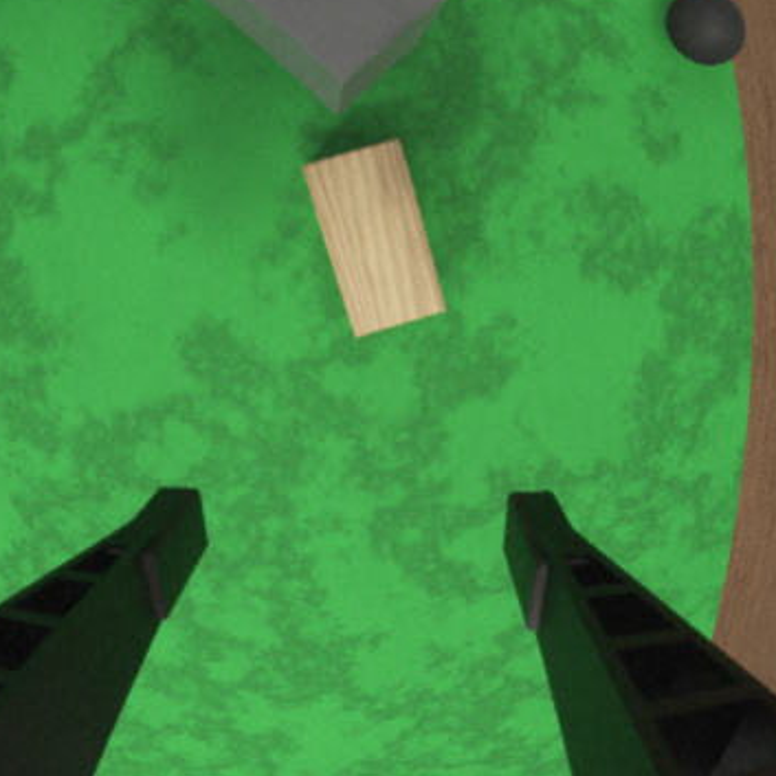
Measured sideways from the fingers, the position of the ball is 0.15 meters right.
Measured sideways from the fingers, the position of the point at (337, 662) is 0.03 meters left.
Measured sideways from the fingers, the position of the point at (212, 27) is 0.07 meters left.
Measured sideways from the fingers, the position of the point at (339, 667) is 0.03 meters left.
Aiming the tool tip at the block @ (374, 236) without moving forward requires 0.00 meters right and 0.06 meters up.
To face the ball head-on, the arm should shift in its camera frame up.
